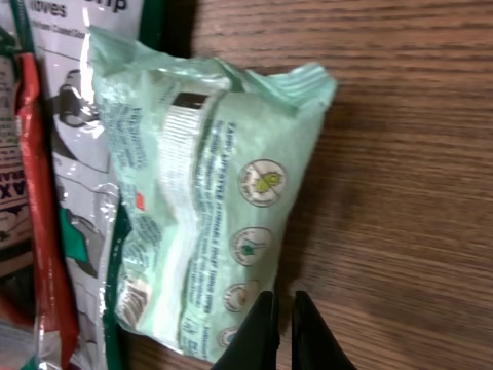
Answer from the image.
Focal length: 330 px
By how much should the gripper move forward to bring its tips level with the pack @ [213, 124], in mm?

12 mm or so.

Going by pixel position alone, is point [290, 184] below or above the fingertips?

Point [290, 184] appears above the fingertips in the frame.

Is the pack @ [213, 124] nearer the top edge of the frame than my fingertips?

Yes.

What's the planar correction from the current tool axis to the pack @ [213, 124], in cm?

It's 1.8 cm left and 4.9 cm up in the gripper's frame.

